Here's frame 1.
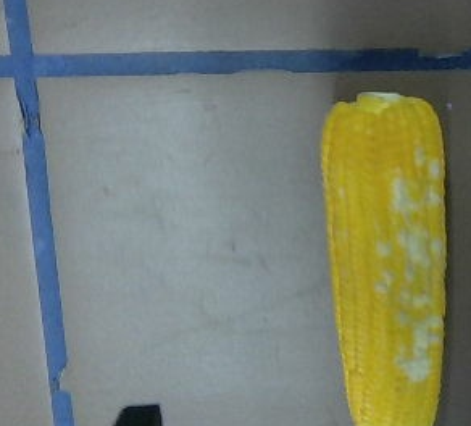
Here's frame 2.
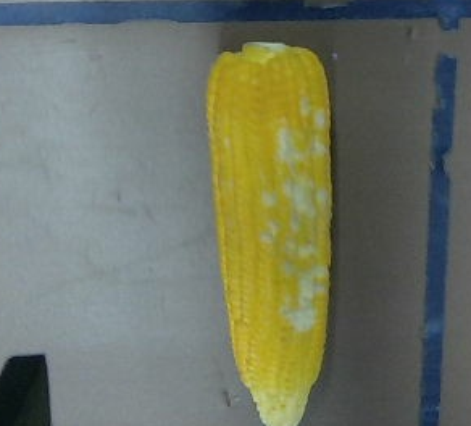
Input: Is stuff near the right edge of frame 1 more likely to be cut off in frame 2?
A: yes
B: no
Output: B: no
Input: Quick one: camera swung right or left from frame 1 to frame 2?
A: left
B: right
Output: B: right
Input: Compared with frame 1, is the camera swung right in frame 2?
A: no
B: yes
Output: B: yes
